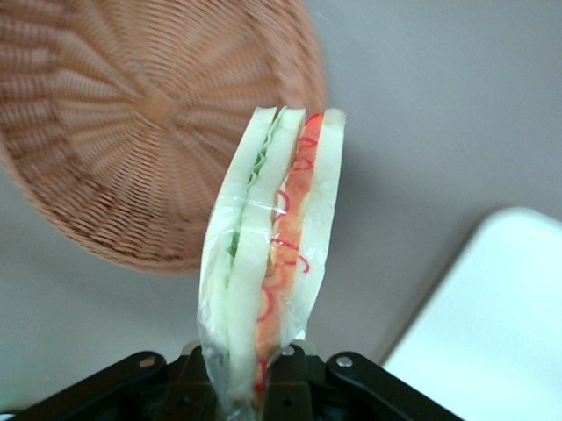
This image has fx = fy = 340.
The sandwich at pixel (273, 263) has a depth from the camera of 12.1 centimetres.
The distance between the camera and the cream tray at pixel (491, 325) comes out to 35.0 centimetres.
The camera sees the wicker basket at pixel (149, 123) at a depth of 31.5 centimetres.
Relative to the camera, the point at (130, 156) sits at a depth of 32.9 centimetres.
